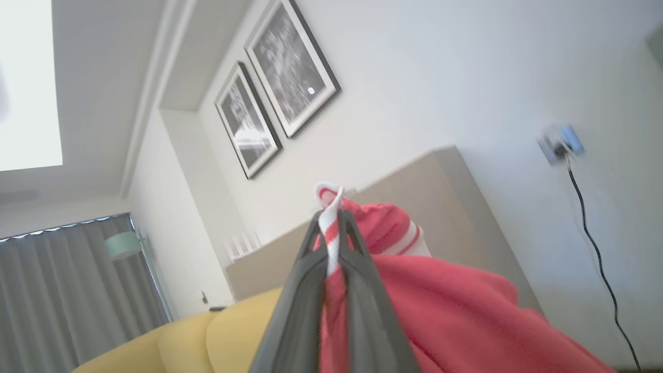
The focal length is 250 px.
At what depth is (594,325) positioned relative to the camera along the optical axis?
67.7 centimetres

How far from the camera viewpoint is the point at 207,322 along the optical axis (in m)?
1.326

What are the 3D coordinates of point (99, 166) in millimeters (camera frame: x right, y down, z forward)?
(-2329, -318, 2446)

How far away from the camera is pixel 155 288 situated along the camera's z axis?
9.492ft

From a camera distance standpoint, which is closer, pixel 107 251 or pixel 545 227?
pixel 545 227

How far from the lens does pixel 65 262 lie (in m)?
2.452

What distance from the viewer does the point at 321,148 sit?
1.335 meters

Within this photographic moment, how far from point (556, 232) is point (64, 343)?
148.66 inches

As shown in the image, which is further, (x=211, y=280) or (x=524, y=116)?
(x=211, y=280)

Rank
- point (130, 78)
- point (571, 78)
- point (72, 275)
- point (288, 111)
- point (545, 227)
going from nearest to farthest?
point (571, 78), point (545, 227), point (288, 111), point (130, 78), point (72, 275)

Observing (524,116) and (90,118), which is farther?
(90,118)

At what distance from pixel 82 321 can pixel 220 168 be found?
87.62 inches

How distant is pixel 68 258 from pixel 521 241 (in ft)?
12.369

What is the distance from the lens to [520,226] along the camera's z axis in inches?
30.09

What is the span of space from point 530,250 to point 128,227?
3.713 m

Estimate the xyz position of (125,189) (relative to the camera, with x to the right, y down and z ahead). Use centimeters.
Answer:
(-244.4, -9.8, 292.0)

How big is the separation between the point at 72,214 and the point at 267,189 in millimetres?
2545

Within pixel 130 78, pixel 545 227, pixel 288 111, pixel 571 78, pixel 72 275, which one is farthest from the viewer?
pixel 72 275

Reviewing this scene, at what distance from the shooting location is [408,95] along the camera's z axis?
2.915 ft

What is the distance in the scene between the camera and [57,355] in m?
2.166

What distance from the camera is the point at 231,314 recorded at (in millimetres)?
1159

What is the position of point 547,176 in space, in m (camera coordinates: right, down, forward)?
(0.610, -0.060, 0.691)

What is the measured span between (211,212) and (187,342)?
0.816m
